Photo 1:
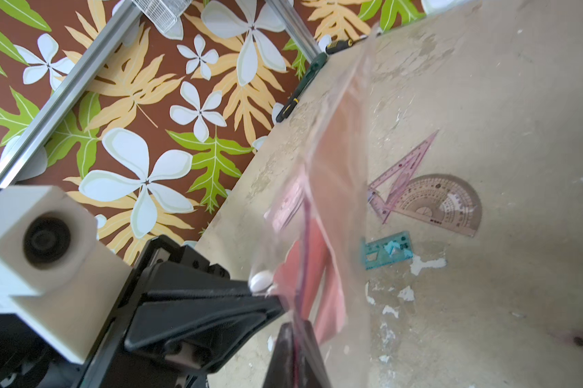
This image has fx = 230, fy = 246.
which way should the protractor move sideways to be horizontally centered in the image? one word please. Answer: Left.
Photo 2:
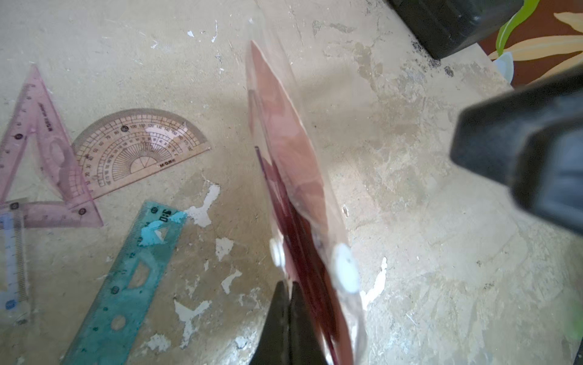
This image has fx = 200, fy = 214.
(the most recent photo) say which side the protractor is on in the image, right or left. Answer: Left.
